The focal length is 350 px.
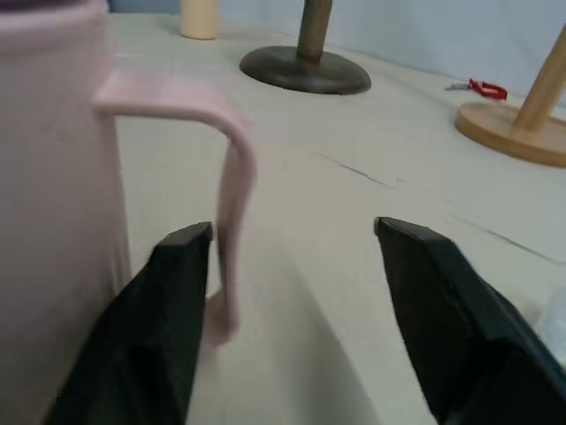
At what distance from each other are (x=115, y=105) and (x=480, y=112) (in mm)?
376

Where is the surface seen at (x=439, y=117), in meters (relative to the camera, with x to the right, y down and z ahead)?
(0.169, -0.099, 0.362)

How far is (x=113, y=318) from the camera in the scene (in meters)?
0.067

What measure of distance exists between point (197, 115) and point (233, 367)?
0.082 m

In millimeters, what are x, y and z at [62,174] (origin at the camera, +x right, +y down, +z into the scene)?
(-37, -6, 60)

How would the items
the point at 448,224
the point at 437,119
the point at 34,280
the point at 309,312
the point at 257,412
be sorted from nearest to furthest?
the point at 34,280 < the point at 257,412 < the point at 309,312 < the point at 448,224 < the point at 437,119

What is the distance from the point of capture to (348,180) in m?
0.231

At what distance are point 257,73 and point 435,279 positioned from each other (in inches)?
14.23

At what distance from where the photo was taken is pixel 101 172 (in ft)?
0.220

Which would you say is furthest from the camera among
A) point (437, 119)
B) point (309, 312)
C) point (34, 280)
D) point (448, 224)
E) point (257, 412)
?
point (437, 119)

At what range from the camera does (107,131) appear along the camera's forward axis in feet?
0.218

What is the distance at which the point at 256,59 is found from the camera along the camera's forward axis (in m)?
0.396

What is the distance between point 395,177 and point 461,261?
18.1cm

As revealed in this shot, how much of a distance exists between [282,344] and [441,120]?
12.53 inches

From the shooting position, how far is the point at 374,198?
0.708 ft

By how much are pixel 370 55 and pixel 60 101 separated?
1.881 feet

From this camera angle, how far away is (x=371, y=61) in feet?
1.727

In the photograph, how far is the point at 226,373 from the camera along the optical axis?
111mm

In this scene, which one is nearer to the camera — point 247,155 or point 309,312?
point 247,155

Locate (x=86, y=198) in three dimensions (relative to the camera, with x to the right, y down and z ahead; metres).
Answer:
(-0.036, -0.002, 0.065)

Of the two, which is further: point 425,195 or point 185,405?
point 425,195

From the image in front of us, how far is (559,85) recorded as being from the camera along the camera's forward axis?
0.299 m

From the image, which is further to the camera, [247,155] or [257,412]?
[257,412]
